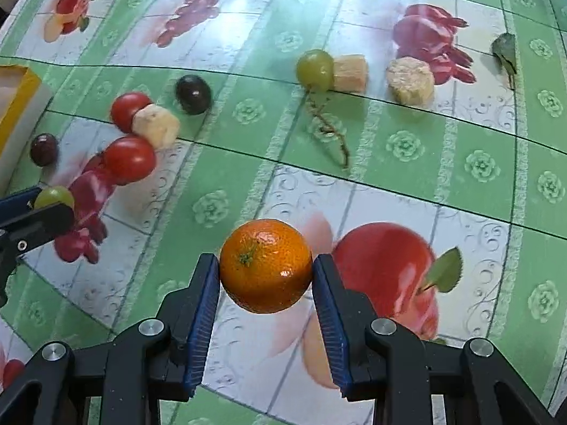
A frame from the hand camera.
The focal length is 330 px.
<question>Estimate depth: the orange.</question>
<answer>10.9 centimeters</answer>
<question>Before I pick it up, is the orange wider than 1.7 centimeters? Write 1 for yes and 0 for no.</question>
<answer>1</answer>
